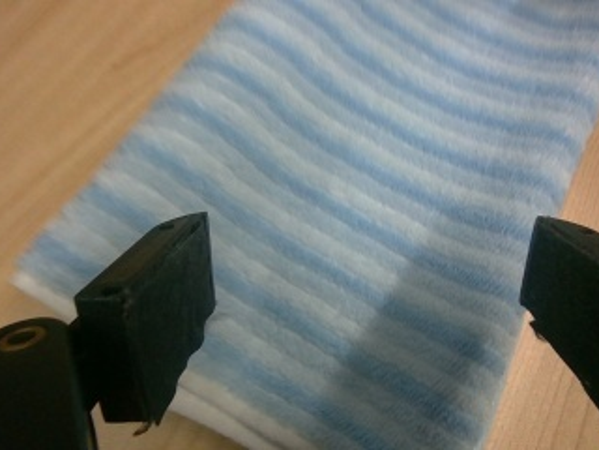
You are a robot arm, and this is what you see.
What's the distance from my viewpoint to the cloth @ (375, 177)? I'd estimate 15.6 centimeters.
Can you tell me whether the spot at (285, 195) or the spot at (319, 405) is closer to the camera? Should be the spot at (319, 405).
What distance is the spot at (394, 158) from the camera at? About 15.8 centimeters from the camera.
